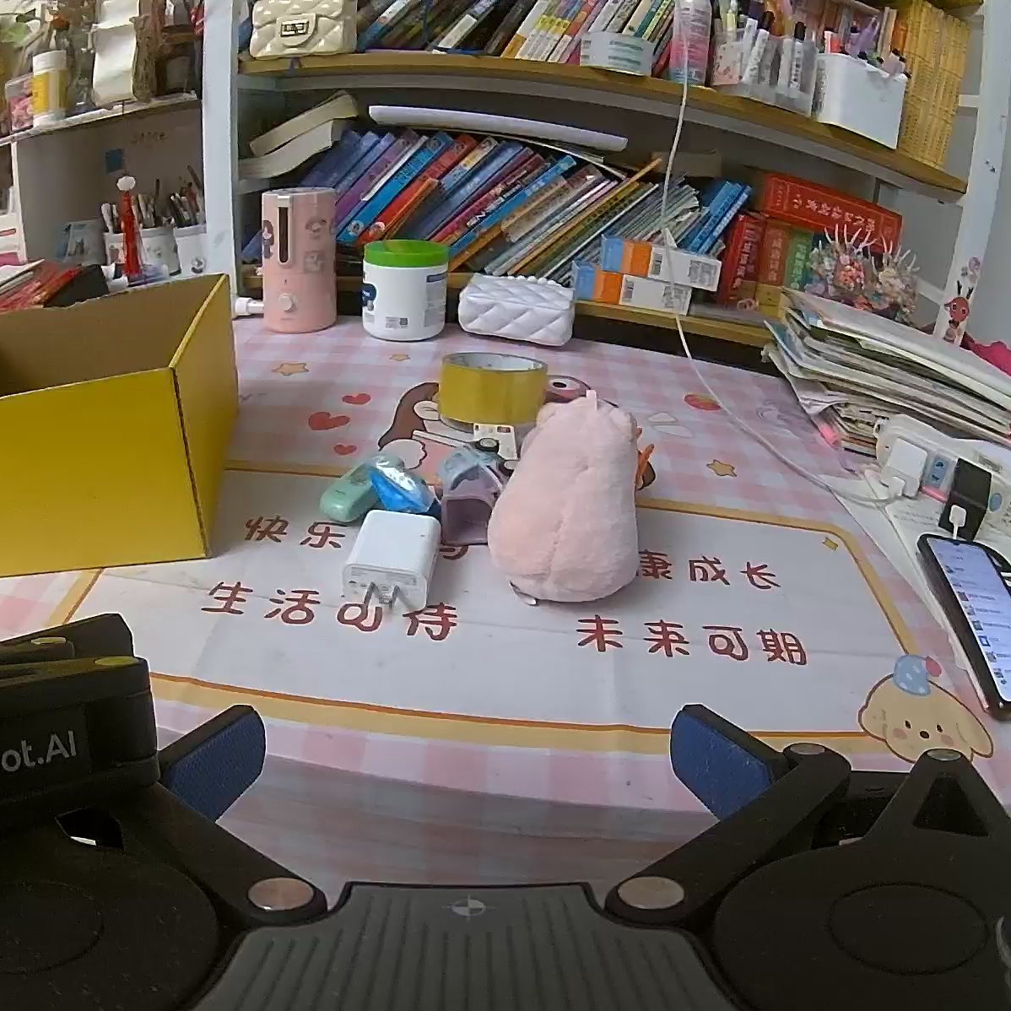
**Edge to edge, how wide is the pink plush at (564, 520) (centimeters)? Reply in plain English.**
For the pink plush at (564, 520), the width is 6.8 centimeters.

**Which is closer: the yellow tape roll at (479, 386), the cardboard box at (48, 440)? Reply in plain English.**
For the yellow tape roll at (479, 386) versus the cardboard box at (48, 440), closer to the camera is the cardboard box.

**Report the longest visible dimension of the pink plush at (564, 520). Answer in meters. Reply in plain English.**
The true length of the pink plush at (564, 520), not its pixel size, is 0.104 meters.

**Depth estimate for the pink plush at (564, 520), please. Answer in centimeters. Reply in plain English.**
The estimated depth of the pink plush at (564, 520) from the camera is 30.4 centimeters.

